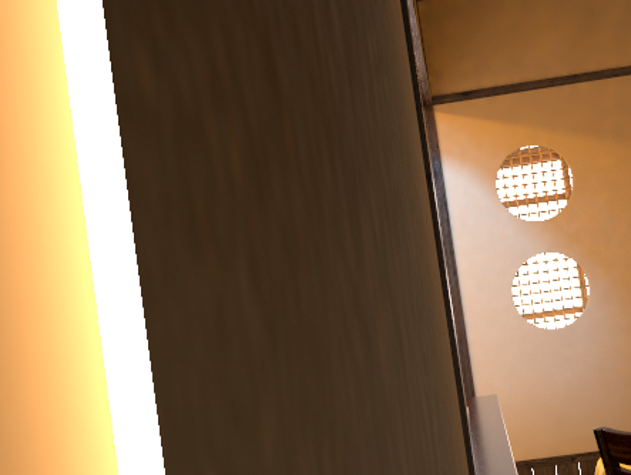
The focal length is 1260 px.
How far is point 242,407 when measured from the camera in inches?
12.6

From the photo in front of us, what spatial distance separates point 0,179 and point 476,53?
677cm

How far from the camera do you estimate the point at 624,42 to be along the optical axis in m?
6.89

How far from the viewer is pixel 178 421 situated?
0.25 meters

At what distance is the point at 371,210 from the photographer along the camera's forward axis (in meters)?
0.91

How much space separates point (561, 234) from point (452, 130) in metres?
0.83

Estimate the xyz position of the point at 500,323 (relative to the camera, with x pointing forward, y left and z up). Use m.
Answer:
(6.93, -1.02, -0.47)

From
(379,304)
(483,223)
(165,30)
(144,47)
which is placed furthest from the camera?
(483,223)

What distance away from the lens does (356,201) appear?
787 millimetres

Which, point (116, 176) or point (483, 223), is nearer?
point (116, 176)

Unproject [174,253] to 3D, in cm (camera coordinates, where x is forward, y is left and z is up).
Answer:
(27, 3, 0)

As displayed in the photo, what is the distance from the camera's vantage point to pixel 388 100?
148 centimetres

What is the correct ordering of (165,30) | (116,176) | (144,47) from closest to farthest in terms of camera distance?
(144,47) < (165,30) < (116,176)

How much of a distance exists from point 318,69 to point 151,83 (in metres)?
0.39

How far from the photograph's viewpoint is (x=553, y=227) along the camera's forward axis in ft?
22.7

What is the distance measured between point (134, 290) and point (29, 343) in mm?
2927

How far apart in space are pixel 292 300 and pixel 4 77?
12 cm

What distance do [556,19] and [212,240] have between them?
6867 mm

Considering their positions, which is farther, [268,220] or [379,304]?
[379,304]

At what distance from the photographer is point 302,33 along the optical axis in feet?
1.99

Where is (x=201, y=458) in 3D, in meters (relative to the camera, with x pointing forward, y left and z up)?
(0.27, 0.02, -0.05)

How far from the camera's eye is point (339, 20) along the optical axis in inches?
34.2

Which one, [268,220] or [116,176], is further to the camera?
[116,176]
